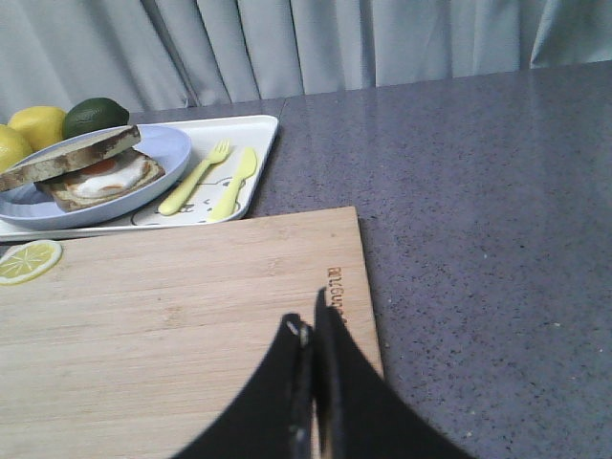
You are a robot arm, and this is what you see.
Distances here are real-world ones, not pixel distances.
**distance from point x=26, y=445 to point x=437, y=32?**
Estimated: 66.9 cm.

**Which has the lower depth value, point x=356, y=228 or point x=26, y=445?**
Going with point x=26, y=445.

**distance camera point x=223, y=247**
About 40.1 cm.

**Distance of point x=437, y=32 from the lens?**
Roughly 68.0 cm from the viewpoint.

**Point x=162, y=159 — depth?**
Its depth is about 60.2 cm.

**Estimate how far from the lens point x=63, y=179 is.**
Depth: 50.7 cm.

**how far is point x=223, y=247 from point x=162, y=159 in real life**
I'd say 25.1 cm.

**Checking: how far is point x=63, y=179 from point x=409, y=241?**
Straight line: 36.8 cm.

